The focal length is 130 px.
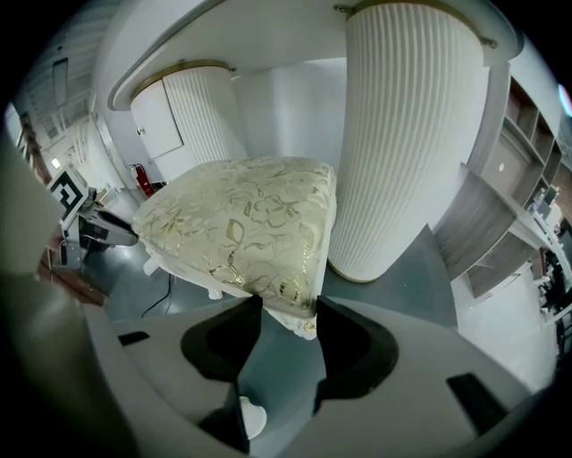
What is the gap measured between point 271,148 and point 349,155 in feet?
1.90

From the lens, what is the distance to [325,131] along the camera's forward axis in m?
0.53

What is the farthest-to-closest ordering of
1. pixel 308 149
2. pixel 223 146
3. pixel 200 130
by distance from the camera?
pixel 308 149 > pixel 223 146 > pixel 200 130

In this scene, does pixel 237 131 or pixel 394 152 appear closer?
pixel 394 152

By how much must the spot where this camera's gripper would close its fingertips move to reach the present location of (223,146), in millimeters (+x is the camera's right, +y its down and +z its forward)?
(-221, -350, 311)

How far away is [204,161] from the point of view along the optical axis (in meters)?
0.39

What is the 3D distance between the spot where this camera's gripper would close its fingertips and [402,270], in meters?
0.55

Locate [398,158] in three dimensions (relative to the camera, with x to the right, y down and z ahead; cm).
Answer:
(16.6, -10.4, 15.4)

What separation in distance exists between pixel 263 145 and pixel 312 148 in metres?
0.27

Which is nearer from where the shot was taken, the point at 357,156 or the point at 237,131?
the point at 357,156

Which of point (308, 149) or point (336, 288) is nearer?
point (336, 288)

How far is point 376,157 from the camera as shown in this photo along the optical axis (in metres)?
0.17

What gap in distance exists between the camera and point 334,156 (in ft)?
1.96

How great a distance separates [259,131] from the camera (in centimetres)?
61.3

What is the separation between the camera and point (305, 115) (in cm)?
50.5

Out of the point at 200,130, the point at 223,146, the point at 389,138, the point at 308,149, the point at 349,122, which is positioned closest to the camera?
the point at 389,138

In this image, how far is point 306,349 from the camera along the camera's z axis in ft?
0.99

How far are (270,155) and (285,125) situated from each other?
0.18 m

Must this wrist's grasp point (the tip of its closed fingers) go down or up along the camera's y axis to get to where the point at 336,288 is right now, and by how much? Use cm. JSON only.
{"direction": "down", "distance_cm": 14.7}

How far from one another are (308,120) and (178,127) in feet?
1.71

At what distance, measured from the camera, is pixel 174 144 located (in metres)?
0.31

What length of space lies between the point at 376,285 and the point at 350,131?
466 mm

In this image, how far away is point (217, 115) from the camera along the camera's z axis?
0.34 metres

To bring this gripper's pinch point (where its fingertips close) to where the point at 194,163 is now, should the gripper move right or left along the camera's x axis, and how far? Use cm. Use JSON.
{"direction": "left", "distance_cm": 30.6}

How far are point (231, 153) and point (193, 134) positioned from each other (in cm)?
16.2

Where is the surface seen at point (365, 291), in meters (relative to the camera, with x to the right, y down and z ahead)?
(0.262, 0.212, 0.390)

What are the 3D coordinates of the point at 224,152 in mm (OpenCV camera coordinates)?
(-229, -278, 431)
